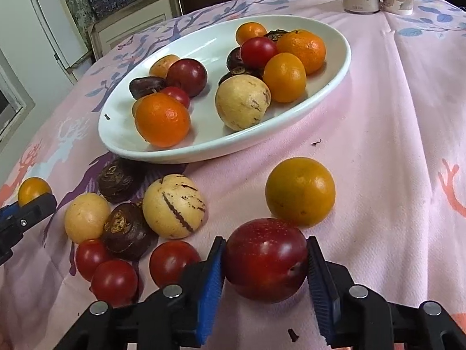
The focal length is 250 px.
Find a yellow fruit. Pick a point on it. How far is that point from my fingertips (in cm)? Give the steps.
Where the fingertips would meet: at (269, 249), depth ≈ 12.9 cm
Yellow fruit: at (300, 190), depth ≈ 12.2 cm
Forward = object depth - fingertip depth = 12.2 - 12.9 = -0.7 cm
Right of the fingertips ≈ 1.5 cm
Down from the fingertips ≈ -3.2 cm
Total distance = √(forward² + right² + down²) = √((-0.7)² + 1.5² + (-3.2)²) = 3.6 cm
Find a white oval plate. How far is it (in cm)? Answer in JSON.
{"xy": [224, 139], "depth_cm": 14.4}
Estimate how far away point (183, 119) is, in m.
0.180
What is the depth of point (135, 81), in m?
0.219
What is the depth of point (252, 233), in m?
0.103
